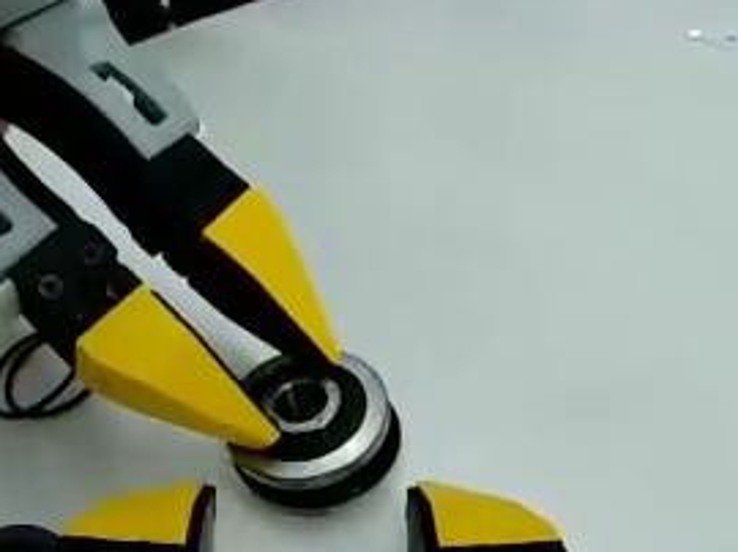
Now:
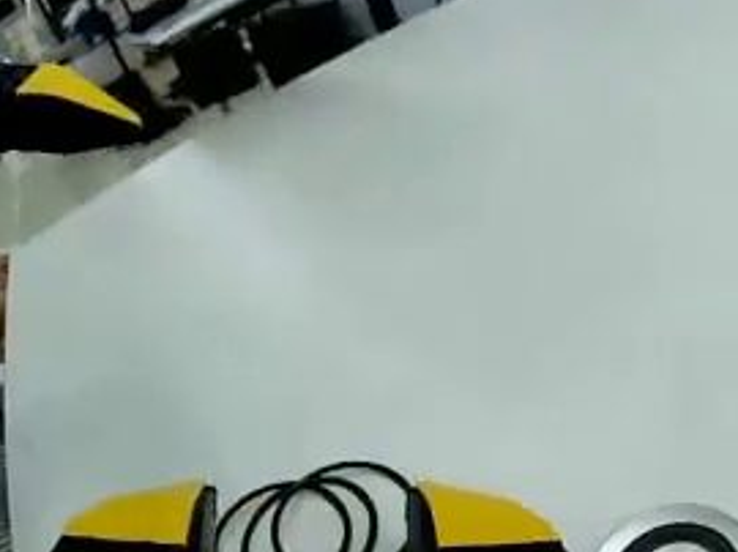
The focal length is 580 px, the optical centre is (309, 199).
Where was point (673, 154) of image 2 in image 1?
[465, 120]
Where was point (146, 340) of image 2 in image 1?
out of view
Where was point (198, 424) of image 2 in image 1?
hidden
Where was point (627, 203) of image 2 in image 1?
[404, 152]
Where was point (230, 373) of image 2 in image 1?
hidden
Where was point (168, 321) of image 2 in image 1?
hidden
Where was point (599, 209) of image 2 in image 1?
[377, 154]
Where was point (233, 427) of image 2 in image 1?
hidden
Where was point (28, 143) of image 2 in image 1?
moved
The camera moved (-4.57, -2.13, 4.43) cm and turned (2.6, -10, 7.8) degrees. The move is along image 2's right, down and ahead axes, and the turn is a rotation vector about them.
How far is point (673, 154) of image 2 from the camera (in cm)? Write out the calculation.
Same point in image 1: (465, 120)
Lens distortion: too large to triangulate
Depth by eye ~ 23.6 cm
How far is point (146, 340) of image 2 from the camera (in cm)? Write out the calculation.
Same point in image 1: out of view, so can't triangulate
Depth by eye ~ 27.7 cm
